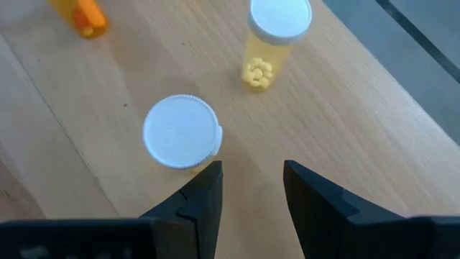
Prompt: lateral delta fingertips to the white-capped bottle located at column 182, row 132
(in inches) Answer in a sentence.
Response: Seen from the wrist camera, the white-capped bottle located at column 182, row 132 is offset from the fingertips by 1.1 in to the left.

